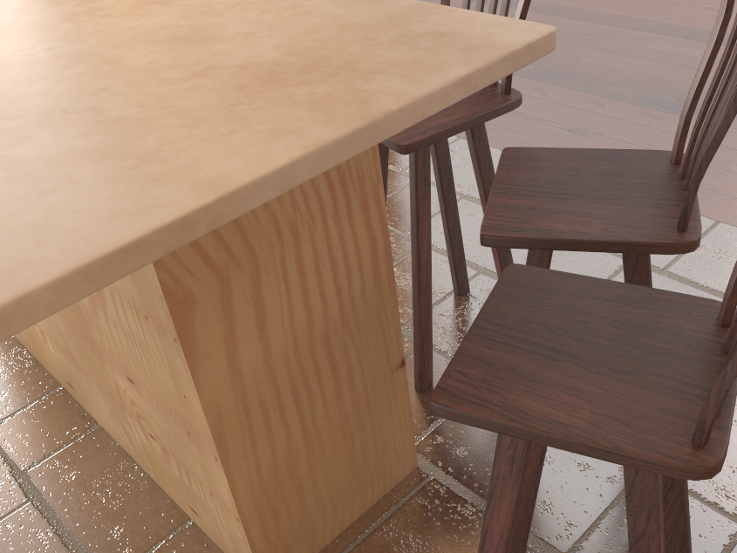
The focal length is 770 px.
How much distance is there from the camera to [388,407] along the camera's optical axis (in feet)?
6.48

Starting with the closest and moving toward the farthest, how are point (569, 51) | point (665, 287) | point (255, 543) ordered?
point (255, 543), point (665, 287), point (569, 51)

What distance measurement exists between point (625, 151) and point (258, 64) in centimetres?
89

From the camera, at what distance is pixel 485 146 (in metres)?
2.17

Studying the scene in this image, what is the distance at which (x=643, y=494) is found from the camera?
1198 mm

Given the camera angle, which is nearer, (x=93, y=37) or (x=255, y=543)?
(x=93, y=37)

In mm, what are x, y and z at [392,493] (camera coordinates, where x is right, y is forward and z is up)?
(65, 2115, -592)

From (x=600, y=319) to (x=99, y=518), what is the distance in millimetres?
1557

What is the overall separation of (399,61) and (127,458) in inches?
63.2

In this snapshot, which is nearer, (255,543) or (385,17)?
(385,17)

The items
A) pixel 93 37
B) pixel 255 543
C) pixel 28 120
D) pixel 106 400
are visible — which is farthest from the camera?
pixel 106 400

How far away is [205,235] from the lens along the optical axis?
139 centimetres

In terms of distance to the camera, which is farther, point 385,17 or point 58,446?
point 58,446

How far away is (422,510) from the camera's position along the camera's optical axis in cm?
206

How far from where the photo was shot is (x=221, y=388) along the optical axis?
1550mm

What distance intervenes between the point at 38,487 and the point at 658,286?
2107 mm

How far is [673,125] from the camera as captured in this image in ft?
12.0

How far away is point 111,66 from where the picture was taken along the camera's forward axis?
4.60 ft

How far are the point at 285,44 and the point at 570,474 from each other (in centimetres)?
137

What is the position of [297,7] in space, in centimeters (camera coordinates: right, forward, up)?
(-14, 158, 55)

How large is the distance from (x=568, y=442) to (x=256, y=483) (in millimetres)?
857

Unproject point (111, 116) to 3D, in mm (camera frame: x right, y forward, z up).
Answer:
(-398, 1208, 248)

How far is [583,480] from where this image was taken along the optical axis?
2.07 m
